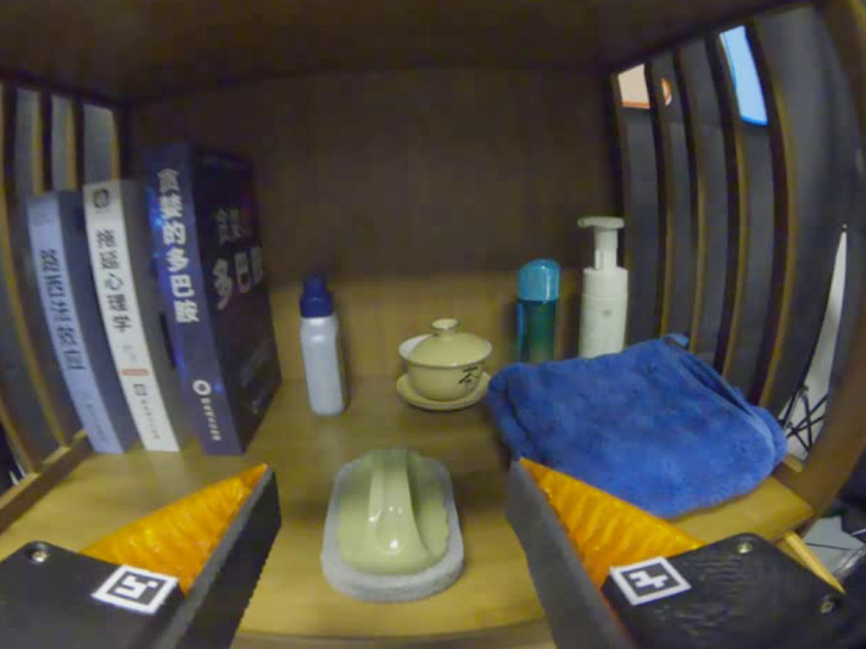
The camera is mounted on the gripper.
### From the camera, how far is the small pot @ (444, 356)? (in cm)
Estimated at 36.8 cm.

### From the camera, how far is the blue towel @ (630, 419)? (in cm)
Estimated at 25.4 cm.

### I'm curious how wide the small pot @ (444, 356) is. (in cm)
Maybe 7.5 cm.

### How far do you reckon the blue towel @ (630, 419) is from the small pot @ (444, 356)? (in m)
Close to 0.161 m.

